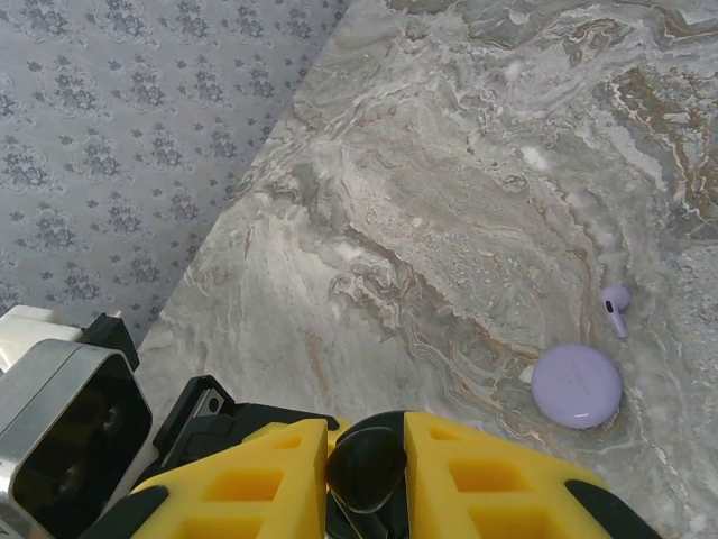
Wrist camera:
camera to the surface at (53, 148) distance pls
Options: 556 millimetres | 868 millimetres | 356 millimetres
556 millimetres
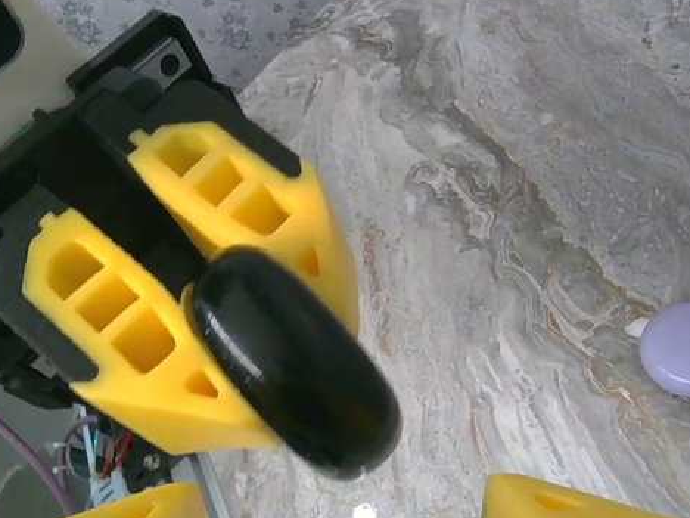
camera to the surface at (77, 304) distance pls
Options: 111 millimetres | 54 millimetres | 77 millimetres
111 millimetres
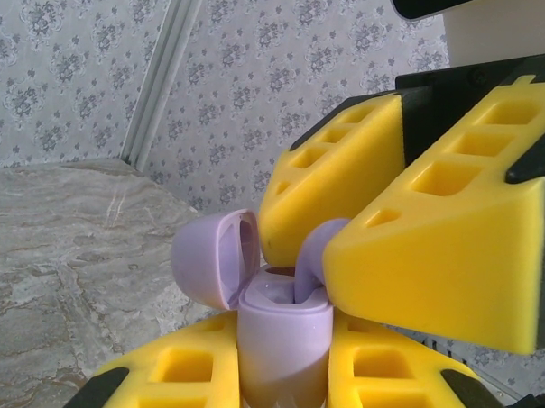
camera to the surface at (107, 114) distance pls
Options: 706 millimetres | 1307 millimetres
706 millimetres
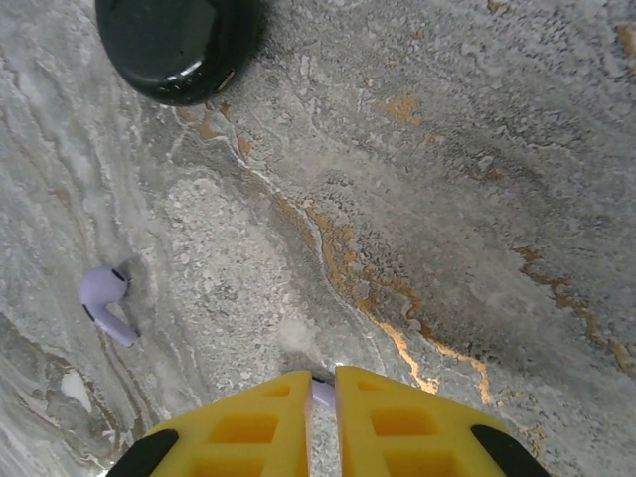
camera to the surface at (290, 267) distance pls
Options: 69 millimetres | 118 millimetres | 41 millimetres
118 millimetres
